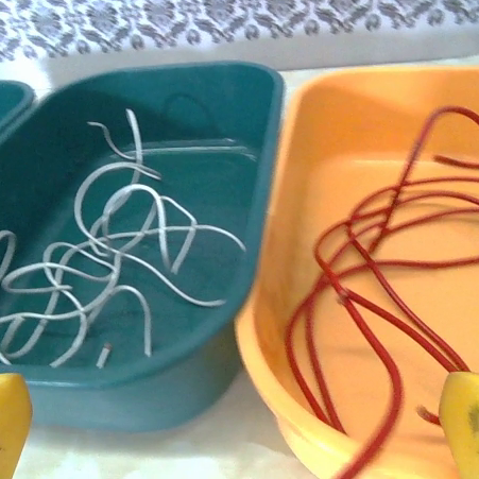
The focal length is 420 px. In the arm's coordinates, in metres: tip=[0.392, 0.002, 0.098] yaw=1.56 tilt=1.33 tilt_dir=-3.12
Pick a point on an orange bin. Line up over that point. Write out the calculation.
Orange bin: pixel (361, 117)
Where the gripper would land: below the picture
Gap right in the picture ≈ 0.082 m
Gap up in the picture ≈ 0.216 m
Picture right, in the arm's axes = (cos(yaw), sin(yaw)) = (cos(1.56), sin(1.56)) = (0.011, 1.000)
Picture up, in the arm's axes = (-sin(yaw), cos(yaw)) = (-1.000, 0.011)
Move = gap right × picture right + gap up × picture up = 0.082 × (0.011, 1.000) + 0.216 × (-1.000, 0.011) = (-0.215, 0.084) m
New position = tip + move = (0.392, 0.002) + (-0.215, 0.084) = (0.177, 0.086) m
Distance to move = √((-0.215)² + 0.084²) = 0.231 m
Lined up already (within 0.02 m)? 0.231 ≥ 0.02, so no
